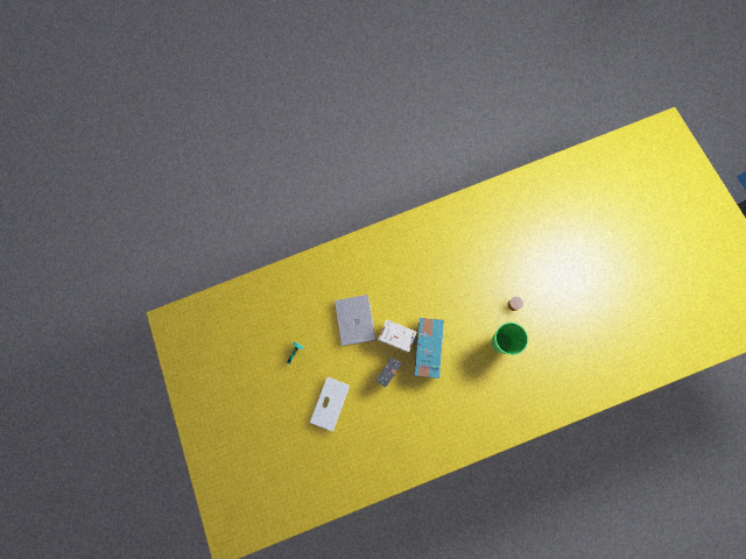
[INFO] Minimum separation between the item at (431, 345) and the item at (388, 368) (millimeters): 34
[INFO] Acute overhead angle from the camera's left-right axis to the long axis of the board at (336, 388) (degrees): 70
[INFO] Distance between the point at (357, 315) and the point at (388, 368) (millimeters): 163
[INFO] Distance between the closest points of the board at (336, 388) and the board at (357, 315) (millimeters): 86
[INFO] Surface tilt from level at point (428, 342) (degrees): 0
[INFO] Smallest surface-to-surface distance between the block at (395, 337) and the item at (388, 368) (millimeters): 27
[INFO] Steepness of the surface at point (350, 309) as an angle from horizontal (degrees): 0
